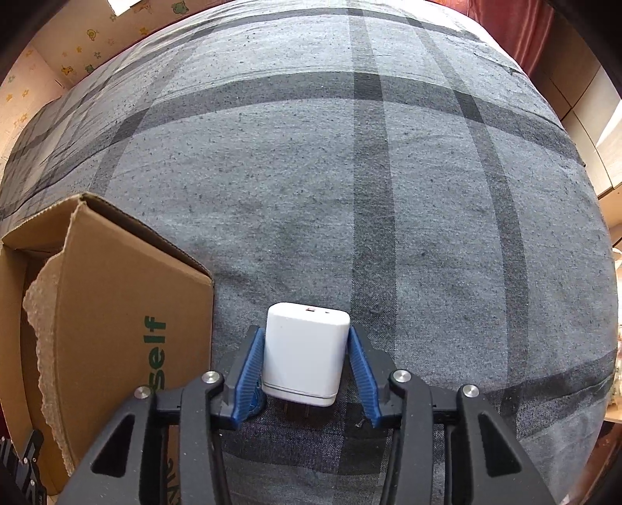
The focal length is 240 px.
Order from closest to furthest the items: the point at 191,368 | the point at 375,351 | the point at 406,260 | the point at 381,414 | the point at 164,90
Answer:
the point at 381,414
the point at 375,351
the point at 191,368
the point at 406,260
the point at 164,90

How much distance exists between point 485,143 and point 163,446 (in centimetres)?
30.0

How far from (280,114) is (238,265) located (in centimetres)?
14.1

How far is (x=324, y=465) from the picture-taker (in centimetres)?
11.7

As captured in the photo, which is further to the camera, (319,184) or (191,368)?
(319,184)

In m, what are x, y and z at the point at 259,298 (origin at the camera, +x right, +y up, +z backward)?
(-0.030, -0.018, -0.147)

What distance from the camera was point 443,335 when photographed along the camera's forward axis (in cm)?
12.8

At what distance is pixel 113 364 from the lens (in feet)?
0.20

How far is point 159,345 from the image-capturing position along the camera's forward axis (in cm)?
9.1

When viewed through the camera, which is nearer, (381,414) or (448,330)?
(381,414)

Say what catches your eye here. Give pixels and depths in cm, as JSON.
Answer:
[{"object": "box", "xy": [116, 310], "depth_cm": 6.6}, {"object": "white charger", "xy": [305, 357], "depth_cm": 10.7}]

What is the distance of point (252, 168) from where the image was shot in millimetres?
170

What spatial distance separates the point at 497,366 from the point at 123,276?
0.21 metres

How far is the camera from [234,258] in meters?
0.15

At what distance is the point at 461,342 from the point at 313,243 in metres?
0.12

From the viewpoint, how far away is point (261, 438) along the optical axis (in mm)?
126

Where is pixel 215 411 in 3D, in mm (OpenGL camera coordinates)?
(-29, -45, -61)

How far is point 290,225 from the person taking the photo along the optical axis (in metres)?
0.15
